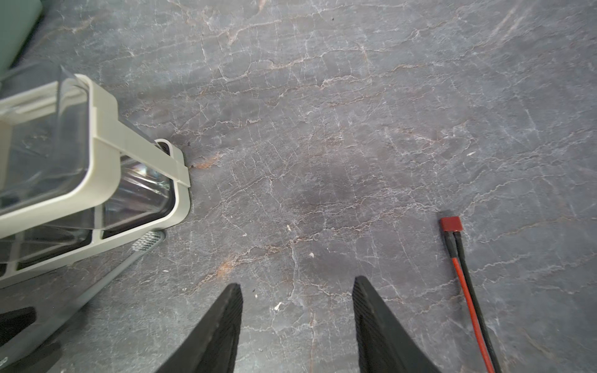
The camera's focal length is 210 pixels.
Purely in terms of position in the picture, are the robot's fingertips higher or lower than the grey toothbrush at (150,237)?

In the picture, the robot's fingertips appear lower than the grey toothbrush at (150,237).

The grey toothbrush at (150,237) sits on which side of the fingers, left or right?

Left, I think.

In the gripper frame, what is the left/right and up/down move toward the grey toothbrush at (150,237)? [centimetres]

It's 13.3 cm left and 4.2 cm down in the gripper's frame.

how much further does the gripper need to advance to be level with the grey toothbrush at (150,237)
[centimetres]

About 8.6 cm.

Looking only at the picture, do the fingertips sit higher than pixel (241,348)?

Yes.

